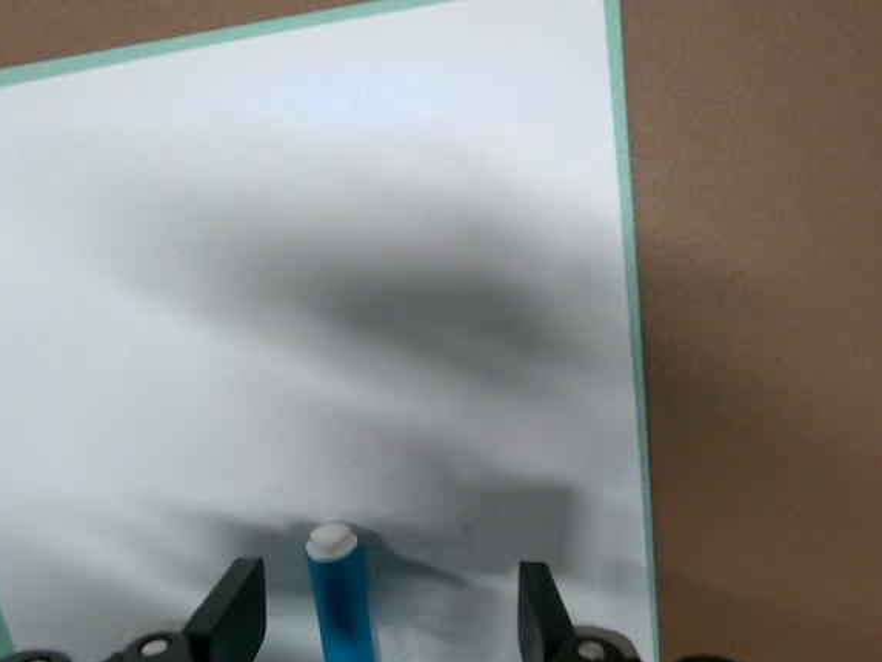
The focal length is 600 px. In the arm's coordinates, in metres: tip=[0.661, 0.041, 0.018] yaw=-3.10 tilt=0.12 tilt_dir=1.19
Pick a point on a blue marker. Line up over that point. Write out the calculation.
Blue marker: pixel (345, 631)
Going straight down, the gripper lands at: (402, 551)
Error right in the image: about -0.017 m
Error up in the image: about -0.019 m
Image right, in the arm's axes = (cos(yaw), sin(yaw)) = (cos(-3.10), sin(-3.10)) = (-0.999, -0.042)
Image up, in the arm's axes = (-sin(yaw), cos(yaw)) = (0.042, -0.999)
Move = error right * image right + error up * image up = -0.017 * (-0.999, -0.042) + (-0.019) * (0.042, -0.999) = (0.016, 0.020) m
Goal = tip + move = (0.661, 0.041) + (0.016, 0.020) = (0.677, 0.061) m
Length of the move = sqrt(0.016^2 + 0.020^2) = 0.026 m
Lined up before the move (within 0.02 m)? 0.026 >= 0.02, so no
